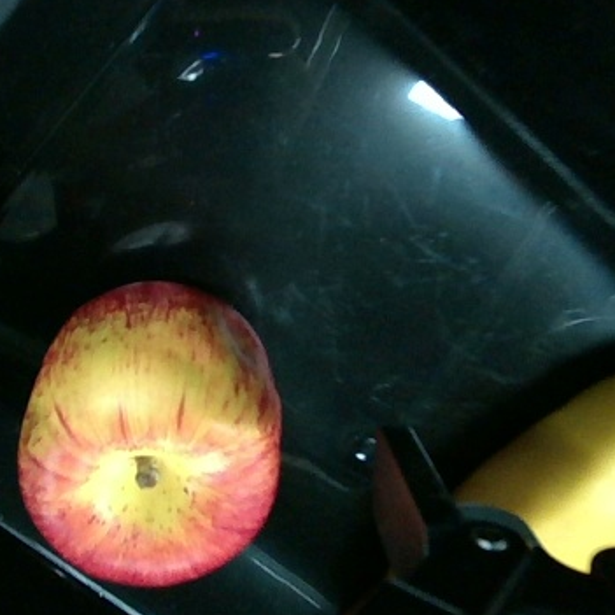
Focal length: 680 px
Does the banana @ (603, 472) lie on the left-hand or right-hand side of the gripper? -> right
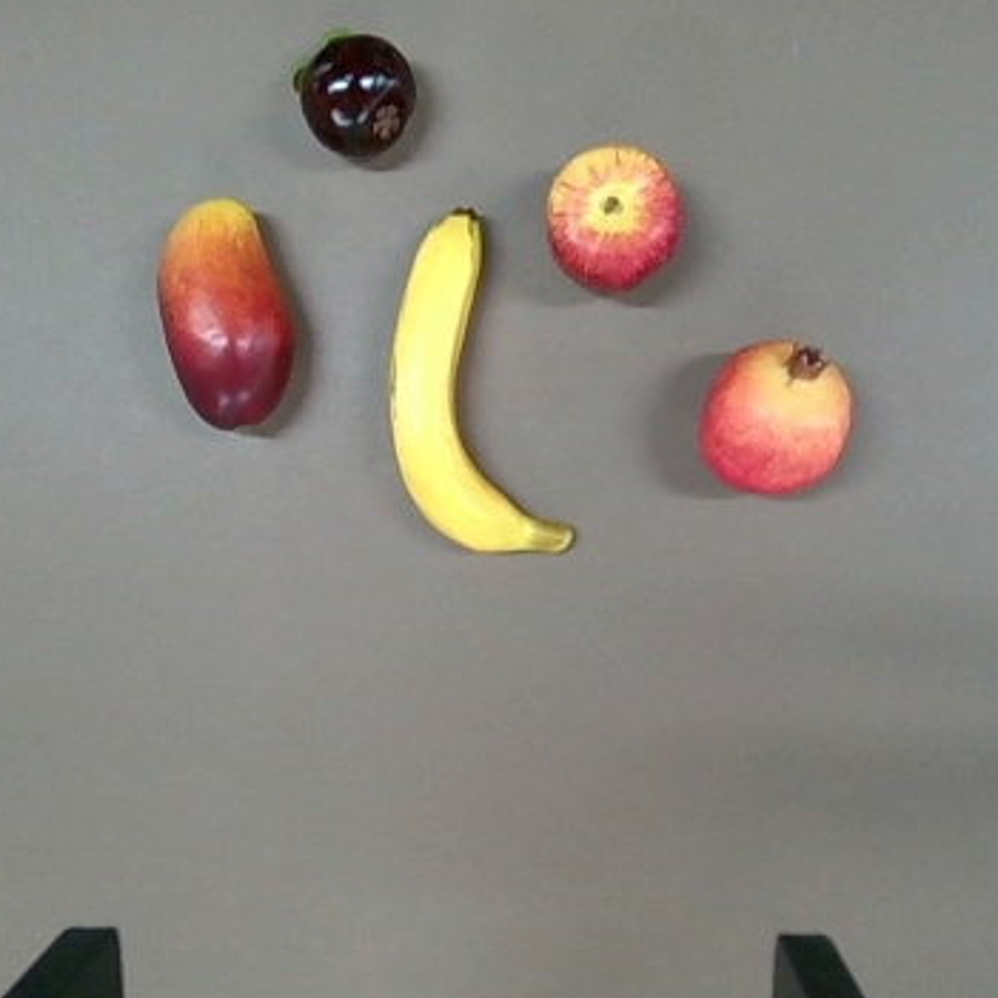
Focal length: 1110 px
Does the apple @ (777, 406) lie on the left-hand or right-hand side of the gripper? -> right
